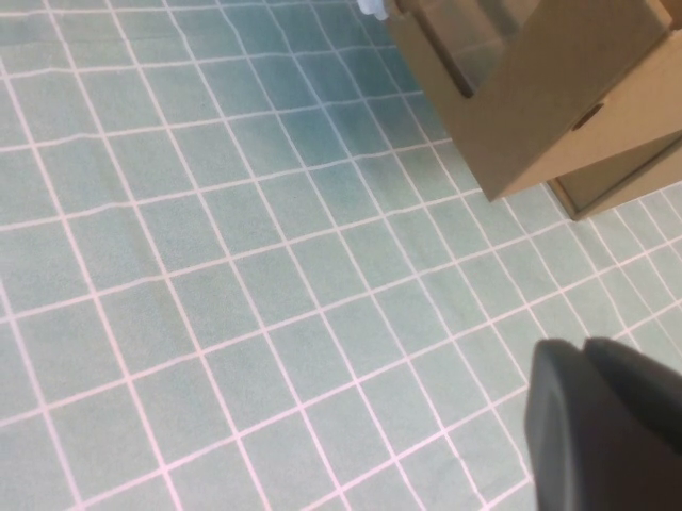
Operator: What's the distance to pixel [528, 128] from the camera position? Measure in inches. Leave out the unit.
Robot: 11.4
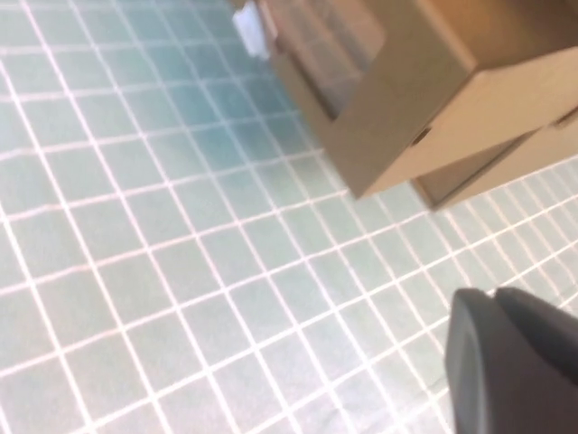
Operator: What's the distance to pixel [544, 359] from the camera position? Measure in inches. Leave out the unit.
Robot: 3.3
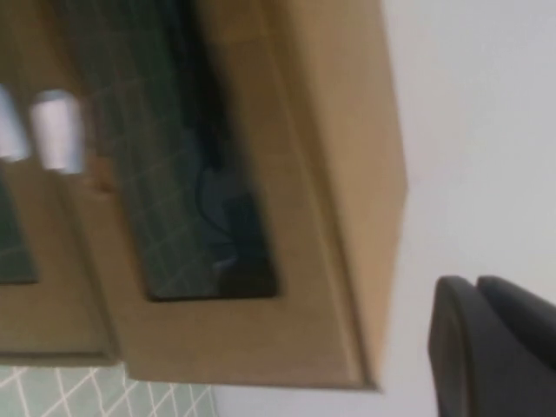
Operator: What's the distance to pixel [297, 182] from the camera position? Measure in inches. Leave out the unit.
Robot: 9.4
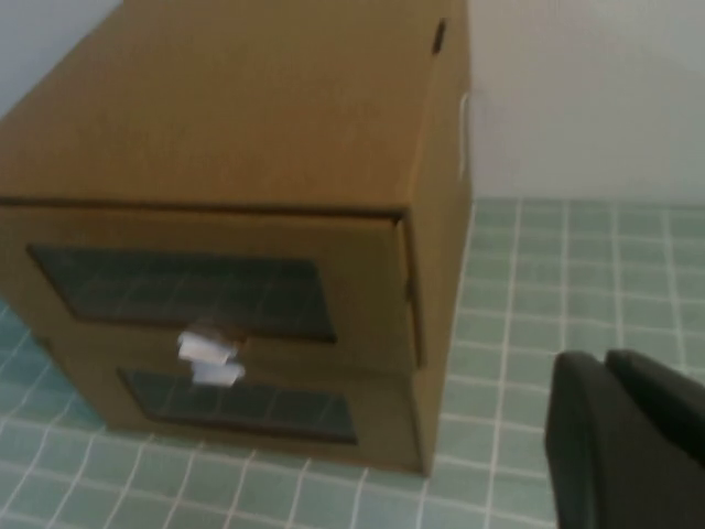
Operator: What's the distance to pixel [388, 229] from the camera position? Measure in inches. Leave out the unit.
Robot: 13.2
